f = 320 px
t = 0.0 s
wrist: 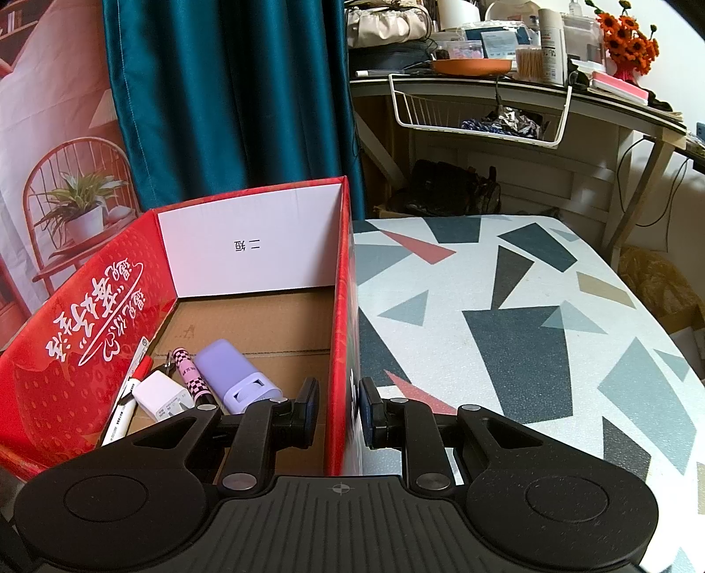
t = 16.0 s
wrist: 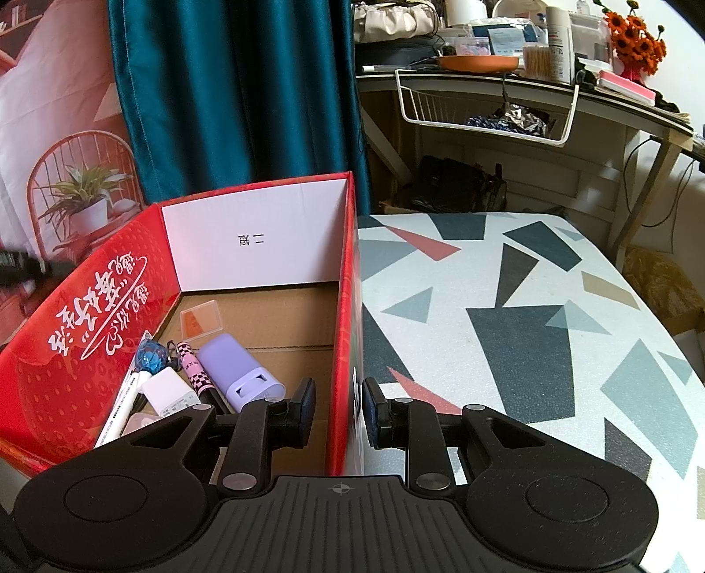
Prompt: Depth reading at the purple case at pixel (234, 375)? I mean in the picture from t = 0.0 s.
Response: 25.2 cm

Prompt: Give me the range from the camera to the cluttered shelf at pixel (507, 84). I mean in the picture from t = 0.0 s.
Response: 40.8 cm

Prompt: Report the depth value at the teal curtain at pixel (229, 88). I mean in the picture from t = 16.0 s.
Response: 43.6 cm

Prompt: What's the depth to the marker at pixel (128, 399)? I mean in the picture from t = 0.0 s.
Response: 23.9 cm

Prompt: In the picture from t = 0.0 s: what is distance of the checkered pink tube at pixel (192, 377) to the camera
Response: 26.0 cm

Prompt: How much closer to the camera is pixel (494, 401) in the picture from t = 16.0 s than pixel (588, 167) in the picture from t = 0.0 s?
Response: 51.7 cm

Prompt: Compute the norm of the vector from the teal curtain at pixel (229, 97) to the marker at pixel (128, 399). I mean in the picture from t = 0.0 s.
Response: 48.4 cm

